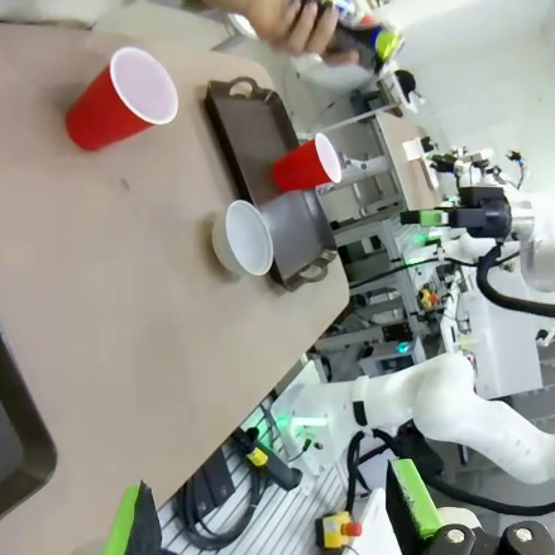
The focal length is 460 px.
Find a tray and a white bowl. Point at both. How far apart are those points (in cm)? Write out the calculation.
Tray: at (249, 116), depth: about 82.4 cm
White bowl: at (240, 237), depth: about 70.6 cm
Difference in the image plane: about 25.8 cm
Depth difference = 82.4 - 70.6 = 11.8 cm
Straight-line distance = sqrt(difference in the image plane^2 + depth difference^2) = sqrt(25.8^2 + 11.8^2) = 28.4 cm
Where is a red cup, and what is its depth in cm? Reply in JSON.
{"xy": [109, 106], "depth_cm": 44.5}
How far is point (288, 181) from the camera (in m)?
0.846
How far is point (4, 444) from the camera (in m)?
0.372
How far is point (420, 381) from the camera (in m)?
0.942
